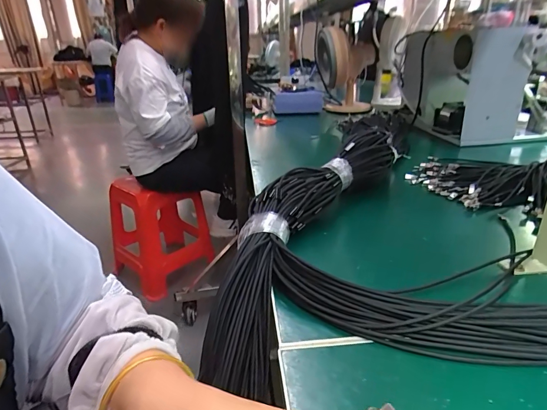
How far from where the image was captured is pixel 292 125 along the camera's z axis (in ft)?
4.225

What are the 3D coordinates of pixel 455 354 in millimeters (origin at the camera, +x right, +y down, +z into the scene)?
(152, 124, 299)

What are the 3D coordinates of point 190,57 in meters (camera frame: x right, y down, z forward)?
(-0.301, -0.537, 1.307)

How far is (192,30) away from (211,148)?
0.415m

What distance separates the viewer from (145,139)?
1319mm

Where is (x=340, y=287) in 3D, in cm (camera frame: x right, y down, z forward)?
(6.6, 8.0, 35.1)

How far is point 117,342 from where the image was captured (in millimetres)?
219

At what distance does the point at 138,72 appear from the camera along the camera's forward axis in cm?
118.1

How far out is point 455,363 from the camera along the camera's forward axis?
0.294m

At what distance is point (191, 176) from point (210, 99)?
1.484 feet

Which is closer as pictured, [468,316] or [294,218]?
[468,316]

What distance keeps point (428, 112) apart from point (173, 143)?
0.885 m

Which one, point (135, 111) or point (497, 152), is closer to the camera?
point (497, 152)

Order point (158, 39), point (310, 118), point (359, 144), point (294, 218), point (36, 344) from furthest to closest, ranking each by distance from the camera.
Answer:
1. point (310, 118)
2. point (158, 39)
3. point (359, 144)
4. point (294, 218)
5. point (36, 344)

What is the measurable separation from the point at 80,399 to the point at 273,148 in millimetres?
1191

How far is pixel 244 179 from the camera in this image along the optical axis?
1.308 metres

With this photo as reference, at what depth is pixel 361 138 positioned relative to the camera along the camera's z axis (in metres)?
0.614

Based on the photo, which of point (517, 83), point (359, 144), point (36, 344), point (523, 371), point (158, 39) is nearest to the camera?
point (36, 344)

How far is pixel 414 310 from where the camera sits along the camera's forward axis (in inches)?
12.82

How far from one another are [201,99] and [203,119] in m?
0.069

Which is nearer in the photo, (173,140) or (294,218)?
(294,218)

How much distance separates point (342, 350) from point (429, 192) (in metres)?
0.438

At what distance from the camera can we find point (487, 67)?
89.0cm
